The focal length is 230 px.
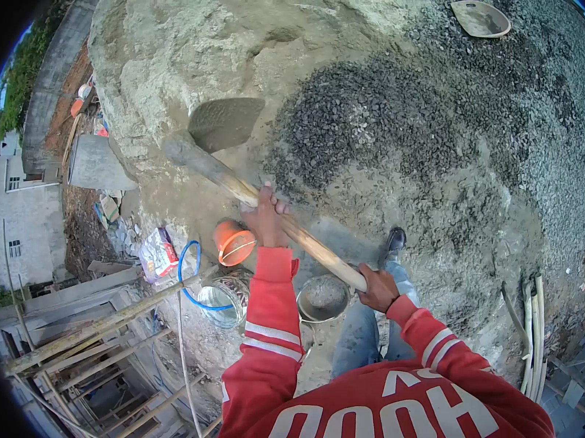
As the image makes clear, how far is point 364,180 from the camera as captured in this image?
121.2 cm

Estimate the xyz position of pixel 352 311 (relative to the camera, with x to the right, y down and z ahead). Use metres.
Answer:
(0.238, 0.374, 0.831)

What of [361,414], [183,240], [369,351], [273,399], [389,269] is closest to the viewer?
[361,414]

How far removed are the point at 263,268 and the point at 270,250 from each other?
0.03 metres

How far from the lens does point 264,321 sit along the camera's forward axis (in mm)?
364

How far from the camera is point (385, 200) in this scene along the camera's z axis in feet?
4.05

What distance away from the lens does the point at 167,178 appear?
189.5 centimetres

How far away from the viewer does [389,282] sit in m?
0.46

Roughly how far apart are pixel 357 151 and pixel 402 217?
49.3 cm

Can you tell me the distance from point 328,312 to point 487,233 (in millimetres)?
1147

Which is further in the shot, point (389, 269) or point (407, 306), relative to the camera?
point (389, 269)

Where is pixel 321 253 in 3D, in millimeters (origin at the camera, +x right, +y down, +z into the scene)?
(57, 68, 434)

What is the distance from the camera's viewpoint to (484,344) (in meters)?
1.02

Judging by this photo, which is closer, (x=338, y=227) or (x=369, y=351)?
(x=369, y=351)

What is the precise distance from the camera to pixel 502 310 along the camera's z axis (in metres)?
0.97

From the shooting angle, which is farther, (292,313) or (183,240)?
(183,240)

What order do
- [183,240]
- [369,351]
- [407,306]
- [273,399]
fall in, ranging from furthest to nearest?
[183,240] → [369,351] → [407,306] → [273,399]

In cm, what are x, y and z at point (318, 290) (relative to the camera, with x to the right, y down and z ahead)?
(15.4, 43.2, 130.9)

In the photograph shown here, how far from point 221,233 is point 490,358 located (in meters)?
2.39

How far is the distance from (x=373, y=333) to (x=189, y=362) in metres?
3.23

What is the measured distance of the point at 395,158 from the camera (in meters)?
1.11

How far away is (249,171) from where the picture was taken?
1475 millimetres

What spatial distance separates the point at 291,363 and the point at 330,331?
1.24 meters
